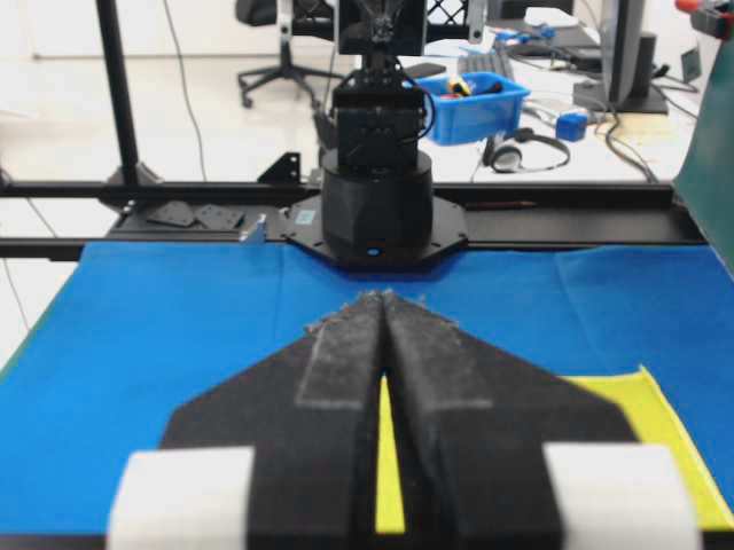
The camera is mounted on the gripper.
Tell me the distance from the viewpoint to pixel [169, 189]. Answer in inches. Answer: From the viewpoint of this photo, pixel [169, 189] is 34 inches away.
Checking: how far is pixel [594, 212] from pixel [351, 25] in inches? Answer: The 3D distance between pixel [594, 212] and pixel [351, 25] comes to 15 inches.
What's the depth to pixel [565, 356] in inches? Answer: The range from the camera to pixel [565, 356] is 24 inches.
Not the pixel distance, the real one: how far is pixel [565, 356] from pixel [707, 320] in inches? Answer: Straight-line distance, pixel [565, 356] to pixel [707, 320]: 6 inches.
the camera and pixel [678, 254] less than 20 inches apart? Answer: no
How far is pixel [678, 254] from pixel [169, 189] in inches? Answer: Measured in 3D, the distance from pixel [678, 254] to pixel [169, 189] is 22 inches.
Which has more distance from the camera: pixel [351, 25] or pixel [91, 244]? Answer: Out of pixel [91, 244] and pixel [351, 25], the one further from the camera is pixel [91, 244].
What's the z-distance of pixel [594, 212] from the camera in inches? Answer: The estimated depth of pixel [594, 212] from the camera is 34 inches.
